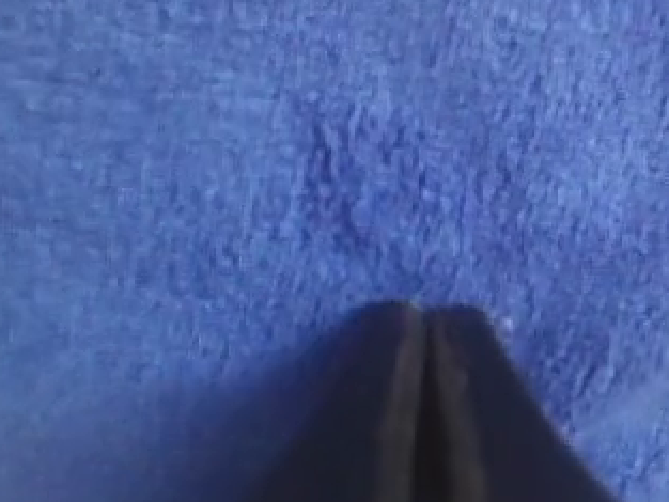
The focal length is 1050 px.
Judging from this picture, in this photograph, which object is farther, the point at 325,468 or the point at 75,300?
the point at 75,300

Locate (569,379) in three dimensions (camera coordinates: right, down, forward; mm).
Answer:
(27, 15, 124)

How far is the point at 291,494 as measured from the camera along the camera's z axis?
0.268 ft

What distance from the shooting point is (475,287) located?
0.392 feet

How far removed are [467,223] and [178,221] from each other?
1.22 inches

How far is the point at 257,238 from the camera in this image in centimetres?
11.4

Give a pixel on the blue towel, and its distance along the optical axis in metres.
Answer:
(447, 7), 0.107 metres

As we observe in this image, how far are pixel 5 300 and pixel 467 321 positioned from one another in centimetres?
4.8

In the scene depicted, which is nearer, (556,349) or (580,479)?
(580,479)

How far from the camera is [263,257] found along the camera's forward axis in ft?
0.378

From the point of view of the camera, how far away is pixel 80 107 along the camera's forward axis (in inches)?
4.24

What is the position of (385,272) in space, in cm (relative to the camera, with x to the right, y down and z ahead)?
(0.6, 0.2, 11.7)

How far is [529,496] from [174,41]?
5.6cm

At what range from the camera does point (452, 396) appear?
0.096 metres

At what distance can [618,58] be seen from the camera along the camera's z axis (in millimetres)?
111

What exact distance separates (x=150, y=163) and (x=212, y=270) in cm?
1.4

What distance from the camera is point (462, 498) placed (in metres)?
0.082

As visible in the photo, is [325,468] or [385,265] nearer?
[325,468]
